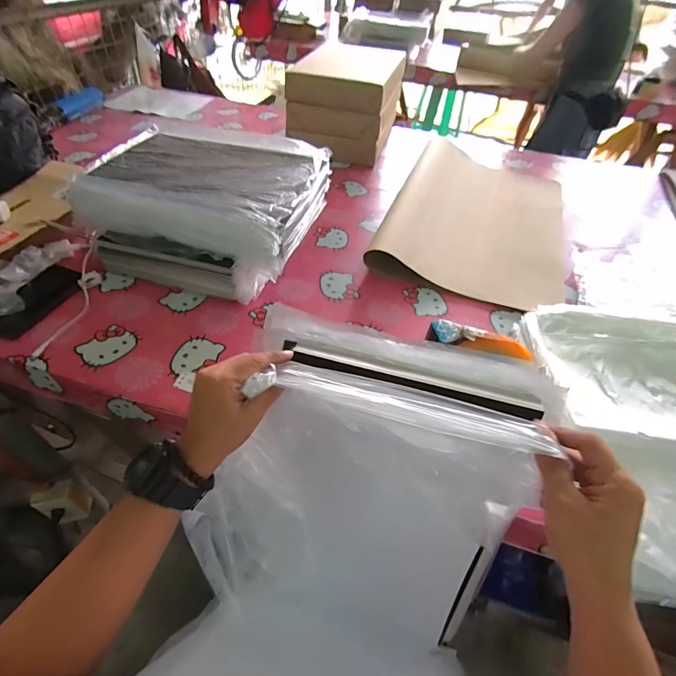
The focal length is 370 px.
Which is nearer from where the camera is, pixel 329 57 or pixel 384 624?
pixel 384 624

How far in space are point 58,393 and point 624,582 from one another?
0.72 meters

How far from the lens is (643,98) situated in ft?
5.87

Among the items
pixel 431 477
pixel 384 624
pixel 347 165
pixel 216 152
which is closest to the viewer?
pixel 431 477

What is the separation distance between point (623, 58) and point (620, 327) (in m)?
1.48

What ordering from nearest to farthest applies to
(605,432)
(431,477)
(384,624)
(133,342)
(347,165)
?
(431,477), (384,624), (605,432), (133,342), (347,165)

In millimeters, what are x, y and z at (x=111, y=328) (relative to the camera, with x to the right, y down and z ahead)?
(-365, -14, 594)

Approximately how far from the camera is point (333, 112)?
3.301ft

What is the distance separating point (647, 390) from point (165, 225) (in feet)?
2.66

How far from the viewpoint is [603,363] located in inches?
24.15

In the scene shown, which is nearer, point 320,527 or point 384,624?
point 384,624

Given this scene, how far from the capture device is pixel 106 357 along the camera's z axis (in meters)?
0.56

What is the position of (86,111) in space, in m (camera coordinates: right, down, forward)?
(-0.771, -0.689, 1.162)

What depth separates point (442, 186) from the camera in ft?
3.07

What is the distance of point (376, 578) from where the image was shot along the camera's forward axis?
0.40 m

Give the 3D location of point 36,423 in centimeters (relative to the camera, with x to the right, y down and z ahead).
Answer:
(-107.8, 30.6, 128.7)

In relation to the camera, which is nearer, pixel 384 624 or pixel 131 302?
pixel 384 624

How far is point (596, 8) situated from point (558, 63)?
0.694 feet

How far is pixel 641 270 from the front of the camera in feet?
2.87

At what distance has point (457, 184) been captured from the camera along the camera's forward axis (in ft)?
3.17

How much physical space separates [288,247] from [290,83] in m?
0.57

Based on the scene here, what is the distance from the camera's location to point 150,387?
529 millimetres

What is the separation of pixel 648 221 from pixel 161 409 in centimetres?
122.2
